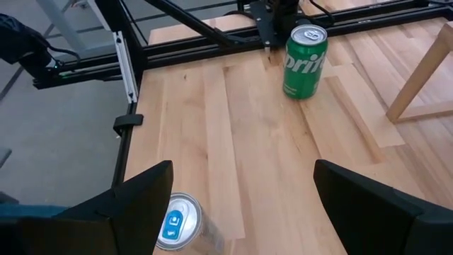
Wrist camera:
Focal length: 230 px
Is the gripper currently to the right of the white can, so that it must move left? Reply YES or NO. YES
what move, relative to the hand itself, reaches the can lid located at column 308, row 35
Measure in mm. Roughly is fine. The fingertips need to go 122 mm right, 68 mm up and 294 mm forward.
Homework: given the wrist camera view, must the robot's hand move up or down to point directly at the white can? Go down.
